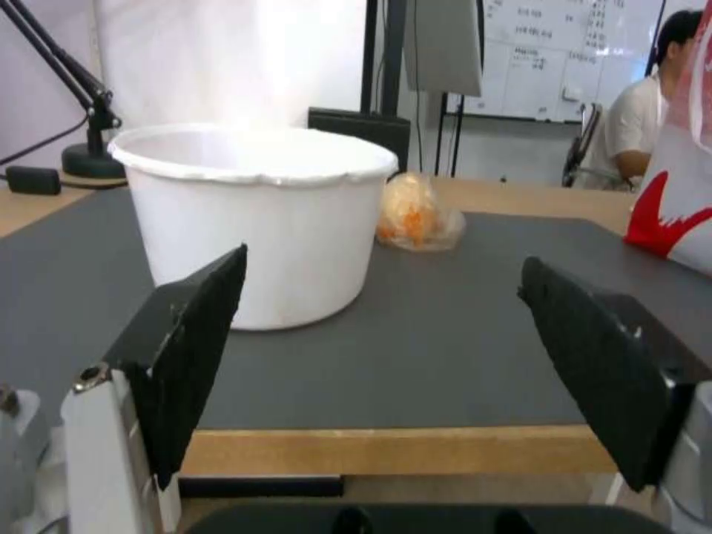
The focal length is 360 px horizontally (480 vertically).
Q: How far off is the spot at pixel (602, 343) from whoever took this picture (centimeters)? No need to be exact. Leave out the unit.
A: 9
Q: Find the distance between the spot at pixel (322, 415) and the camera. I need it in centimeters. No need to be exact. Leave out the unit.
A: 22
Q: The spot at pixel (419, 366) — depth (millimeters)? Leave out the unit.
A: 264
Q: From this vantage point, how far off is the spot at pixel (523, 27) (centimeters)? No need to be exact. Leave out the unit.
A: 267
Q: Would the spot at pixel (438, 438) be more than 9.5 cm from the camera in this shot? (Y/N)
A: Y
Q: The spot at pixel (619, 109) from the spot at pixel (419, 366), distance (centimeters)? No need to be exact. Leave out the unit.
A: 229
